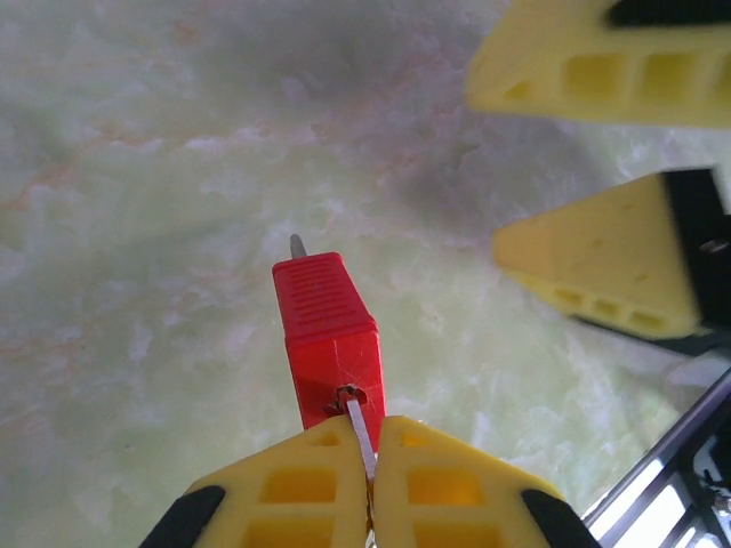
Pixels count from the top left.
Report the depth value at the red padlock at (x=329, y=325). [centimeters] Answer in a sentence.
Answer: The z-distance from the camera to the red padlock at (x=329, y=325) is 9.9 cm.
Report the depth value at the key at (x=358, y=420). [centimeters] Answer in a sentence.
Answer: The z-distance from the camera to the key at (x=358, y=420) is 8.8 cm.
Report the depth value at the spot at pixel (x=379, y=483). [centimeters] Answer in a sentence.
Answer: The z-distance from the camera to the spot at pixel (x=379, y=483) is 6.5 cm.
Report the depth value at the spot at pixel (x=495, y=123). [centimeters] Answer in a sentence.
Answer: The z-distance from the camera to the spot at pixel (x=495, y=123) is 28.9 cm.
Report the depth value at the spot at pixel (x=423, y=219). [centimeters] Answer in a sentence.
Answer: The z-distance from the camera to the spot at pixel (x=423, y=219) is 24.7 cm.
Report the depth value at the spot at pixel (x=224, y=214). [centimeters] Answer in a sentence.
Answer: The z-distance from the camera to the spot at pixel (x=224, y=214) is 20.2 cm.
